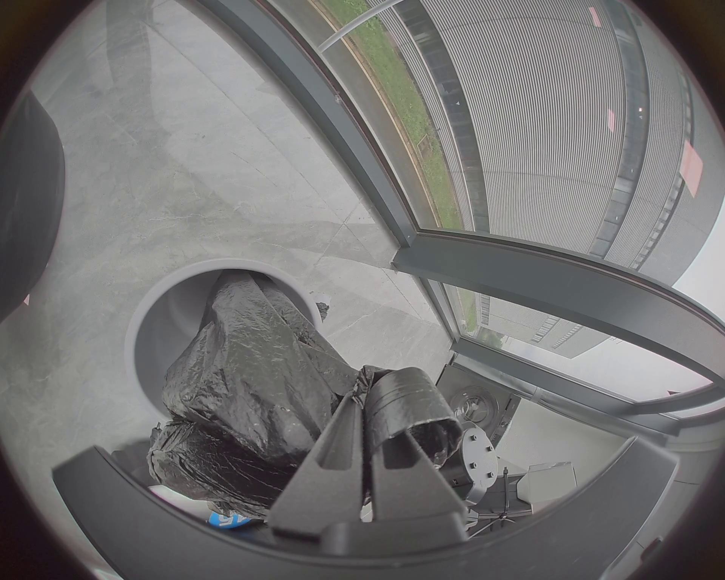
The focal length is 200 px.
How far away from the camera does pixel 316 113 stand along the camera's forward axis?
12.95 inches

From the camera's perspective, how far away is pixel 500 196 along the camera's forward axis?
401 millimetres

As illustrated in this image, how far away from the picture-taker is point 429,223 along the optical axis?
655 millimetres

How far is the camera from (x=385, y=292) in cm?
72.2

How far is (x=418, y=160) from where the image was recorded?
442 millimetres

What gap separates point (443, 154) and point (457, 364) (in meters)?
2.005

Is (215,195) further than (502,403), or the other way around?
(502,403)

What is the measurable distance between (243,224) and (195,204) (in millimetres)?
99

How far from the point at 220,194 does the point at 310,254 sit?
238 millimetres

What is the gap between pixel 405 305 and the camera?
85.7 cm

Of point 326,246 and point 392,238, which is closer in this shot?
point 326,246

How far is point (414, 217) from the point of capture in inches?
25.10

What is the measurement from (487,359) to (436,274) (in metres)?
1.495

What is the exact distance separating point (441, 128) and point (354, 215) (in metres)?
0.306

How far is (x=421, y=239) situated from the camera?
676 millimetres

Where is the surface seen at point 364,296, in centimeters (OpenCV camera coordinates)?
(0.4, 1.7, 64.8)

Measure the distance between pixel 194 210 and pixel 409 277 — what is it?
73.9cm

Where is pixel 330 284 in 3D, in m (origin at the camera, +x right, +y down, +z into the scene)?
(-0.090, -0.019, 0.534)

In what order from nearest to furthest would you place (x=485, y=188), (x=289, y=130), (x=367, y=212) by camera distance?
(x=289, y=130) < (x=485, y=188) < (x=367, y=212)

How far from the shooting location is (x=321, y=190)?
429 millimetres

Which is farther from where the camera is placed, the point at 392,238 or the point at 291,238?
the point at 392,238

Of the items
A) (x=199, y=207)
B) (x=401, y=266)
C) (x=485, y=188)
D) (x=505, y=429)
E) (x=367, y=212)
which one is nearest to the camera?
(x=199, y=207)

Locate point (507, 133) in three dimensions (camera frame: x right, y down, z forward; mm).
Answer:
(279, -307, 259)
